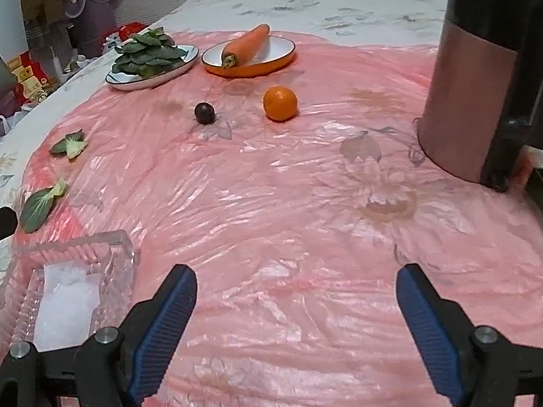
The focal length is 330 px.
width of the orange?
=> 4.4 cm
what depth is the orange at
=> 39.7 cm
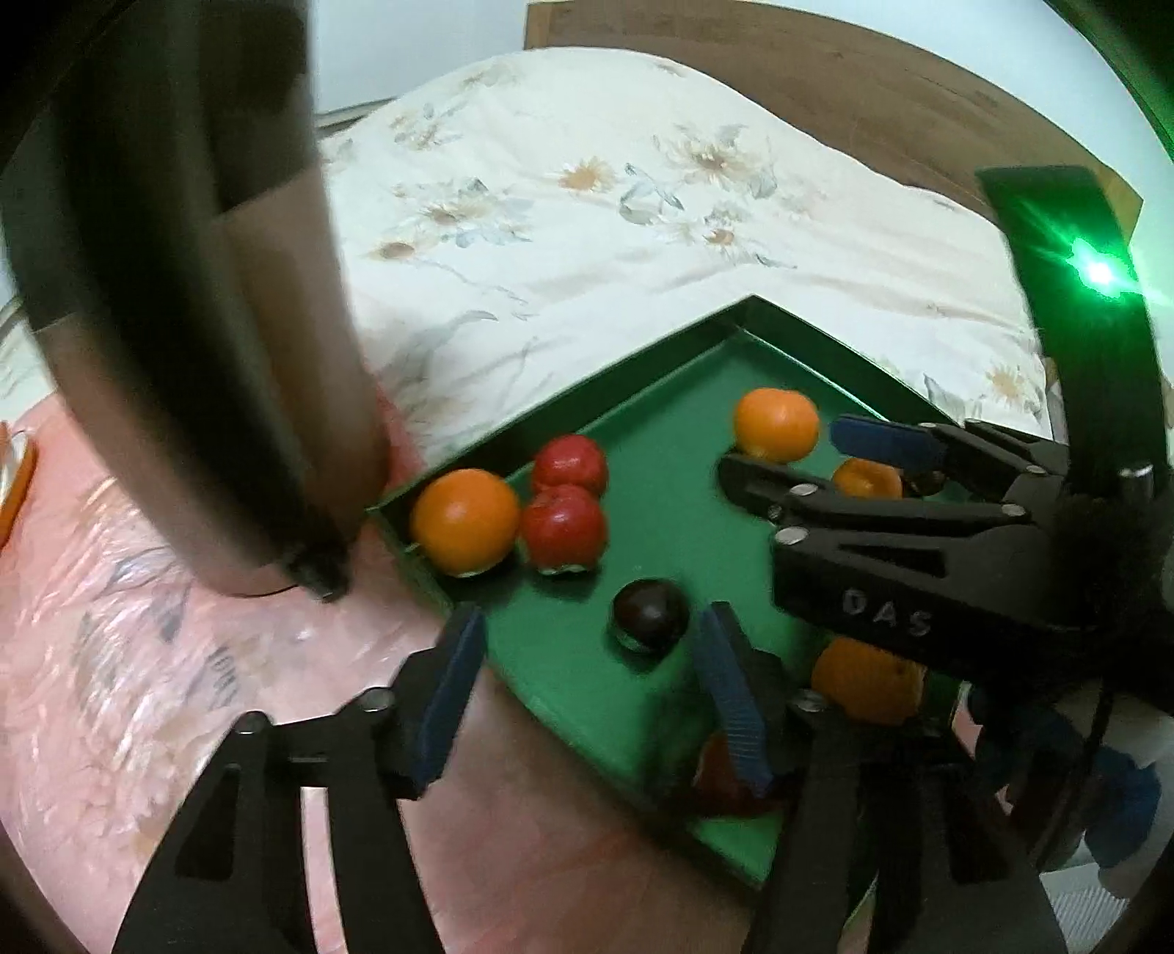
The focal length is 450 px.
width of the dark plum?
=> 2.7 cm
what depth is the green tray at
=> 25.1 cm
